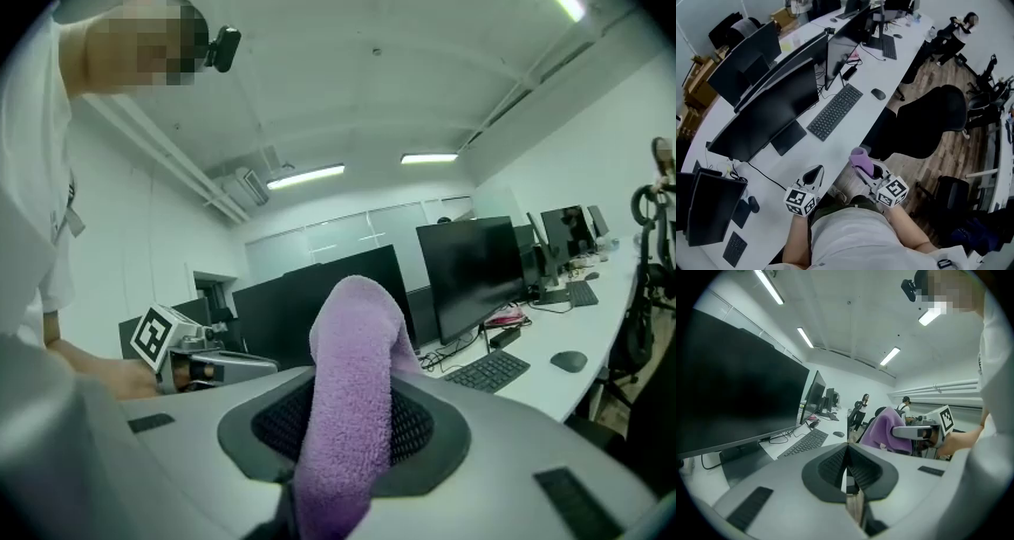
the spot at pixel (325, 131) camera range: 2.55 m
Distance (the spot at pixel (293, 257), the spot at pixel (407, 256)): 2.11 m
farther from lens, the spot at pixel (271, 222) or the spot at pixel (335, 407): the spot at pixel (271, 222)
